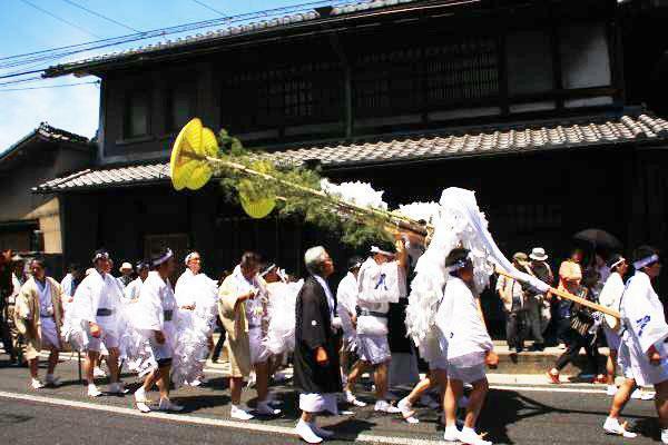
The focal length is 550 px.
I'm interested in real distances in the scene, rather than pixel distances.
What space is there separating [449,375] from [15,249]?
1540 cm

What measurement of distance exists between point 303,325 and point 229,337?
1.50 meters

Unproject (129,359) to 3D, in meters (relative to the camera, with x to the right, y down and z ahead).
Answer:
(-3.10, 2.09, 8.42)

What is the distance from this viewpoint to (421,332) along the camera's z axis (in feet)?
20.8

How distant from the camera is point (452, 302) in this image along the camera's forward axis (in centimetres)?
564

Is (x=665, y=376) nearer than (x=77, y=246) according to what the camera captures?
Yes

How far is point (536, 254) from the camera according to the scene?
980 cm

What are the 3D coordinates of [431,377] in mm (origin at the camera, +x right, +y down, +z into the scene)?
(1139, 1816, 6480)

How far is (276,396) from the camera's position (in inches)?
319

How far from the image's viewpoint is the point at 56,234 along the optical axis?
1536 cm

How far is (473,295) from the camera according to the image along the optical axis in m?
5.85

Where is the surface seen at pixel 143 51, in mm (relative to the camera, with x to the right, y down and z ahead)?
(-4979, -4456, 14453)

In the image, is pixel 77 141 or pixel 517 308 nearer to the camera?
pixel 517 308

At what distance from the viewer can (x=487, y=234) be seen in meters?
6.46

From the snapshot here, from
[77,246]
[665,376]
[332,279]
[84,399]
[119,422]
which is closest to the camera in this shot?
[665,376]

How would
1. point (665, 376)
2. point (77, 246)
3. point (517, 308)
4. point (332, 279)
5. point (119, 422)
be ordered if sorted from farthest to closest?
point (77, 246) → point (332, 279) → point (517, 308) → point (119, 422) → point (665, 376)

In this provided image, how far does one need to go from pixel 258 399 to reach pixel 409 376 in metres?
2.03

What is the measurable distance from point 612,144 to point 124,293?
8.86 meters

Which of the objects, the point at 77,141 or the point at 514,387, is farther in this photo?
the point at 77,141

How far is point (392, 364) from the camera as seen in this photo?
7551 mm

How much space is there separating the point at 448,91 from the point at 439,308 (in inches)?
312

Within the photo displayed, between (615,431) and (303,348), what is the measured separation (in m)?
3.27

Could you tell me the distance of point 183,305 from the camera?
8.61 metres
